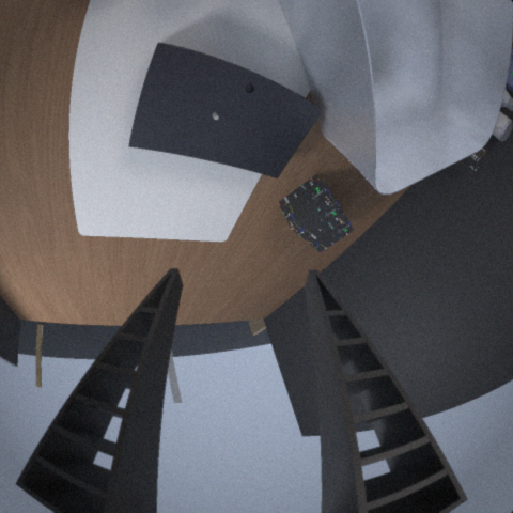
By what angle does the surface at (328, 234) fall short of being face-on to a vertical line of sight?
0 deg.
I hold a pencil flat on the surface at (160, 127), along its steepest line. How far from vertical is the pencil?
90 deg.
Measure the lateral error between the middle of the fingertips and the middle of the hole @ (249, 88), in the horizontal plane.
3 inches.
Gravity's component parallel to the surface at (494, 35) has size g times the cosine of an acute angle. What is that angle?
0 deg.
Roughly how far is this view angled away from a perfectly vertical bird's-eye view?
58 deg.
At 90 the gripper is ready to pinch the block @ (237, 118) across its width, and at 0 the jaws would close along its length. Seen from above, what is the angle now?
27 deg.
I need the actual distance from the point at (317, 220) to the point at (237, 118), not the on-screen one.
9 inches.
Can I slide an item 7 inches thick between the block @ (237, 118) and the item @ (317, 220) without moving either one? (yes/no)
No.
